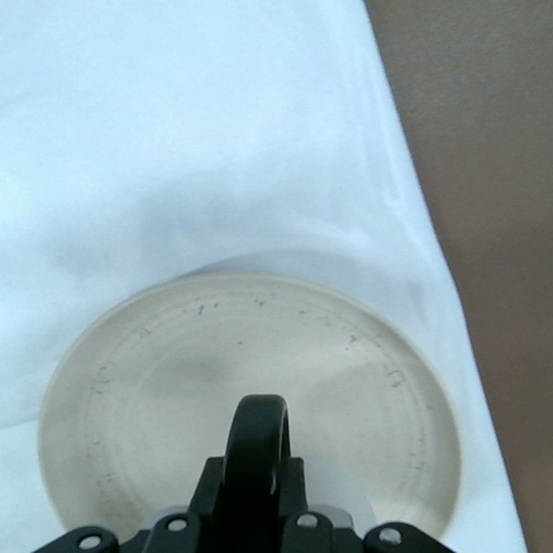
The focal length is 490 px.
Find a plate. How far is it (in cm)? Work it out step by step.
Location: (147, 391)
Endpoints: (41, 407), (448, 404)
Size in pixels = √((448 − 41)² + (407 − 404)²) = 407 px
True size ≈ 21.7 cm
Depth = focal length × true size / size in pixels = 490 × 21.7 / 407 = 26.1 cm
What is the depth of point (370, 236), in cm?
24.4
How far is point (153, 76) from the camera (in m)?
0.226
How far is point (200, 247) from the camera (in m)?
0.250
